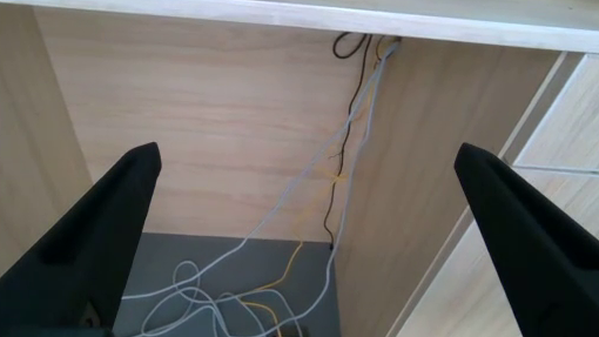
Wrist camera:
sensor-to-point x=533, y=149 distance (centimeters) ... 39.6
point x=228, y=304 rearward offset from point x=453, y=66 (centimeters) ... 55.4
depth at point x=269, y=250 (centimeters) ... 122.7
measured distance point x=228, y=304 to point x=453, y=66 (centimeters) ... 87.0
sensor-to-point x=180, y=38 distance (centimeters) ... 81.3
